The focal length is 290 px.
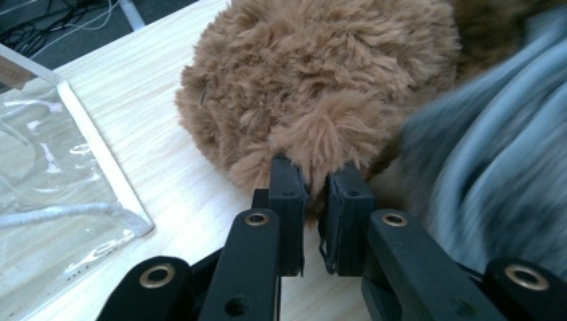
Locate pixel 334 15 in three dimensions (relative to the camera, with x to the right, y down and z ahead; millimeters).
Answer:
(18, -50, 99)

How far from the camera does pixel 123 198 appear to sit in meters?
0.20

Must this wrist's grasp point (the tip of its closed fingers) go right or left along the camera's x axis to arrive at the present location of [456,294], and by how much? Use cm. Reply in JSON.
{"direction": "right", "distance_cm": 2.0}

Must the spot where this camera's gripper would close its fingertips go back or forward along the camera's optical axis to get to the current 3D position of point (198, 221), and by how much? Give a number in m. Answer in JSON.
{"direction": "forward", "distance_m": 0.072}

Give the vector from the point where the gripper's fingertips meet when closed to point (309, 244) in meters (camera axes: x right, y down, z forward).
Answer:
(0.006, 0.041, 0.055)

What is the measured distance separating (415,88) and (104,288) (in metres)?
0.20

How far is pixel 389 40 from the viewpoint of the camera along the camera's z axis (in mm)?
99

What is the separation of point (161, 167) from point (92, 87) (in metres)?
0.13

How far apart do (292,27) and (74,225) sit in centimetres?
19.5

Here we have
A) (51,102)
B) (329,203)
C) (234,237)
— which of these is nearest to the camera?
(234,237)

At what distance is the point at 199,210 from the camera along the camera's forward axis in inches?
7.47

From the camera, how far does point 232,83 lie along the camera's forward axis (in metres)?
0.11

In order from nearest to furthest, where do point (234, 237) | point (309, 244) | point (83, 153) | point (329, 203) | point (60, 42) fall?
point (234, 237) → point (329, 203) → point (309, 244) → point (83, 153) → point (60, 42)

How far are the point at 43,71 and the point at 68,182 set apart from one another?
0.452 feet

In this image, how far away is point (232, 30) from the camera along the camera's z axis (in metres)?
0.11

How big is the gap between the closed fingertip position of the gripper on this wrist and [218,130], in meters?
0.05

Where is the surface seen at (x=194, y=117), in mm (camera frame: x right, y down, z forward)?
(-44, -22, 143)

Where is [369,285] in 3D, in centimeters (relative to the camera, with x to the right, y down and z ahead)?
(2.3, 3.2, 7.5)

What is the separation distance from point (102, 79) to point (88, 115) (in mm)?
48

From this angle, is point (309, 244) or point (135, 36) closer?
point (309, 244)

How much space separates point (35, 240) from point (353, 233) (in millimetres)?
219

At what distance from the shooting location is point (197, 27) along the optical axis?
30.9 centimetres

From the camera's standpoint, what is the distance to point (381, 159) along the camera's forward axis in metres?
0.10

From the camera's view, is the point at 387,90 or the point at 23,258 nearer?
the point at 387,90

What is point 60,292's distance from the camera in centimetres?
17.1

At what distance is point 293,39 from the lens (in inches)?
3.88
